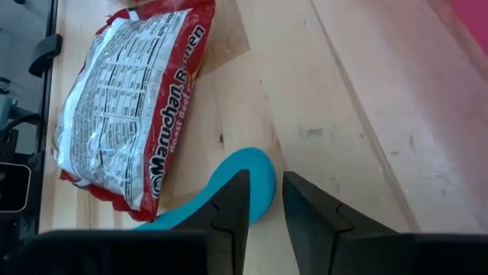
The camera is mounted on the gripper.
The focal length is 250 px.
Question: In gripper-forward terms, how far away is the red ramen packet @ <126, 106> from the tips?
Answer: 1.6 inches forward.

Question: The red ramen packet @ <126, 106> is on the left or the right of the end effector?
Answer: Pretty sure it's left.

